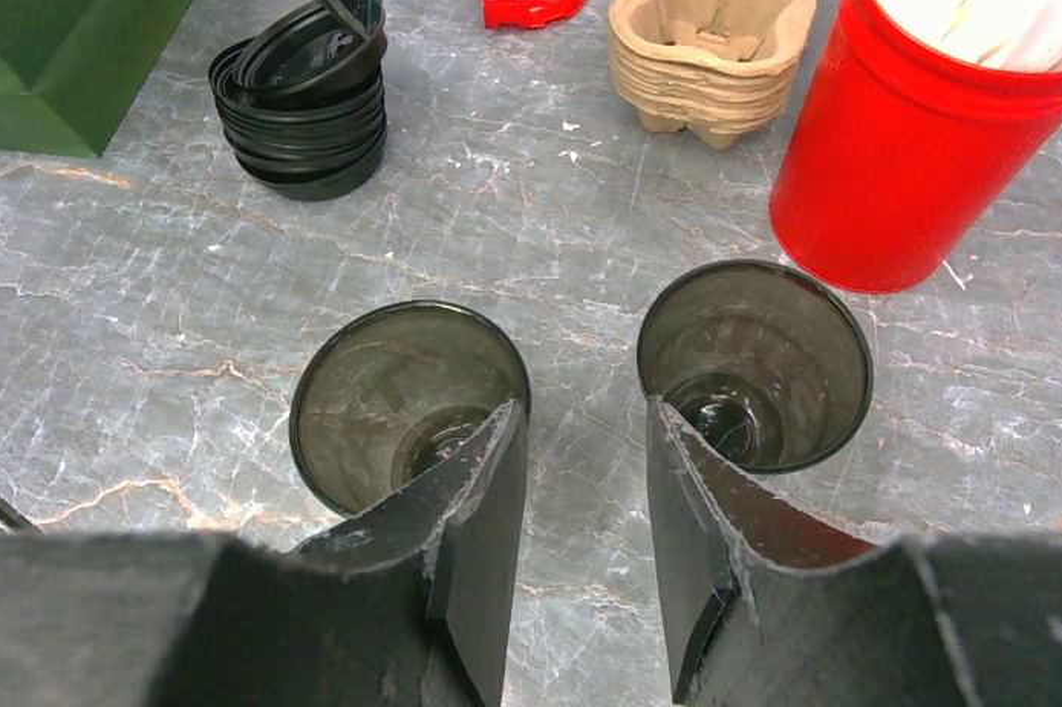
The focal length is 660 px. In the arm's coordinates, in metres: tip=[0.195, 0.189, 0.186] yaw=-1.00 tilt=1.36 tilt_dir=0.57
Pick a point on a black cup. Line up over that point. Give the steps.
Black cup: pixel (407, 378)
Spot straight below the gripper: (593, 552)
Gap right in the picture ≈ -0.080 m
Gap up in the picture ≈ 0.064 m
Picture right, in the arm's axes = (cos(yaw), sin(yaw)) = (cos(-1.00), sin(-1.00)) = (0.540, -0.841)
Picture up, in the arm's axes = (-sin(yaw), cos(yaw)) = (0.841, 0.540)
Move = gap right × picture right + gap up × picture up = -0.080 × (0.540, -0.841) + 0.064 × (0.841, 0.540) = (0.011, 0.102) m
Target = tip + move = (0.195, 0.189) + (0.011, 0.102) = (0.206, 0.291) m
Distance to move = √(0.011² + 0.102²) = 0.103 m
Lined up already (within 0.02 m)? 0.103 ≥ 0.02, so no
